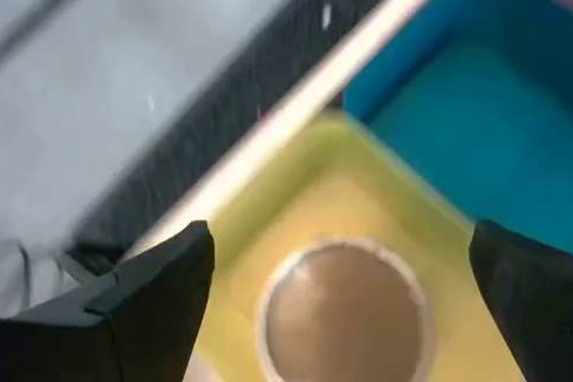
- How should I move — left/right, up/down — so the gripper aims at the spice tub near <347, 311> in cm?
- right: 0.3 centimetres, then down: 2.9 centimetres
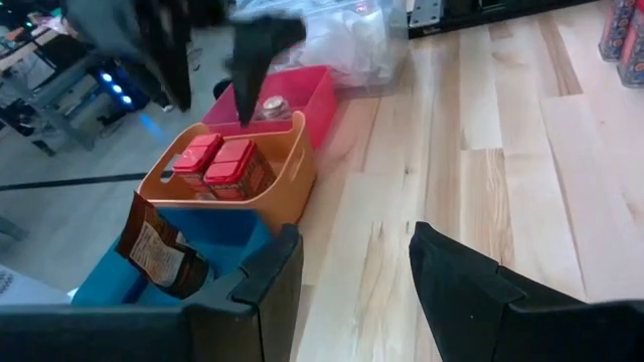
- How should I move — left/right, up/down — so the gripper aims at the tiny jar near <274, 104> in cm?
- left: 8.6 centimetres, then up: 0.3 centimetres
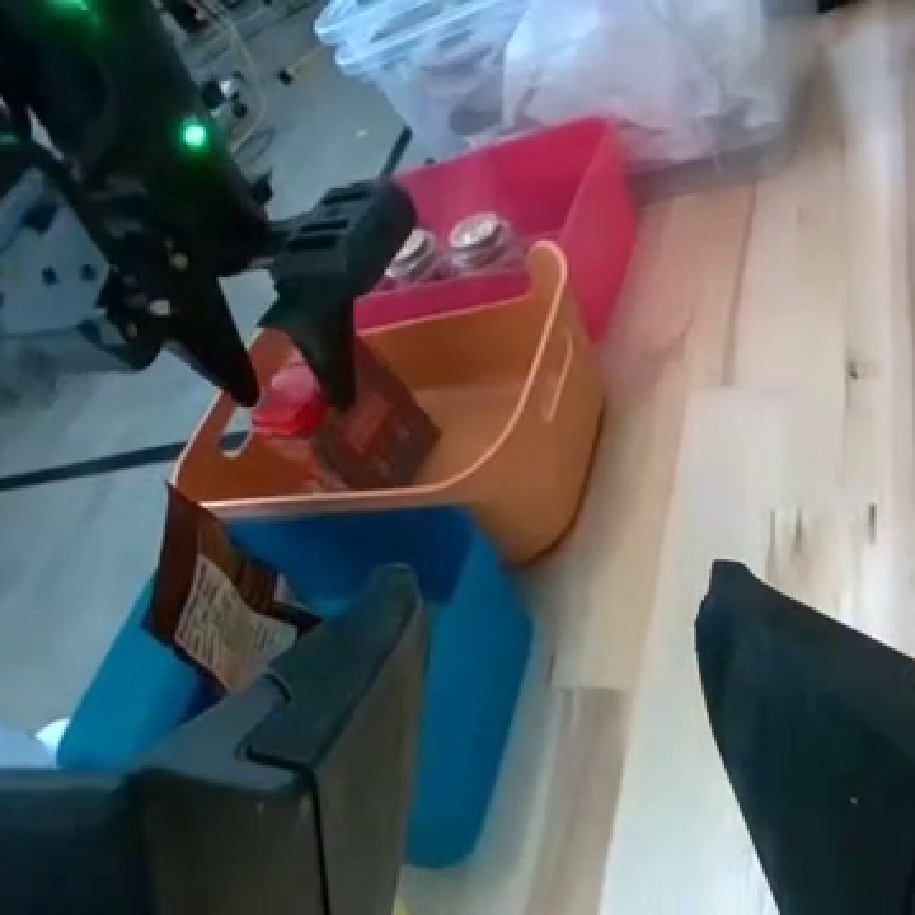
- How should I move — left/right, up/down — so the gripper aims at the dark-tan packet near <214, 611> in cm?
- left: 11.5 centimetres, then down: 10.7 centimetres
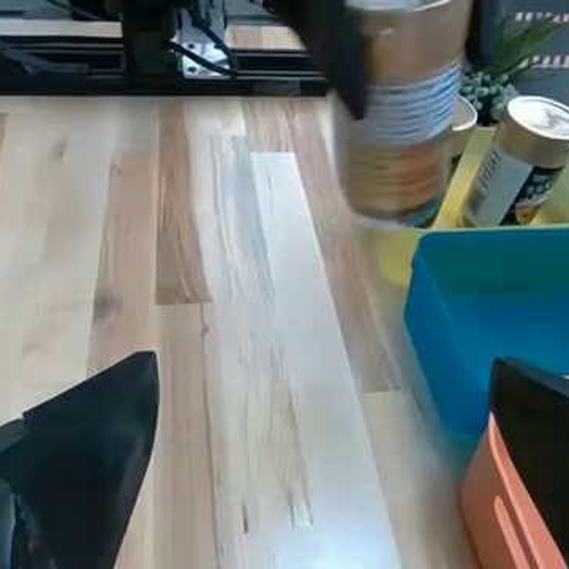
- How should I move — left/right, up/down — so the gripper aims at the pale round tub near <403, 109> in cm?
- right: 4.1 centimetres, then up: 5.0 centimetres
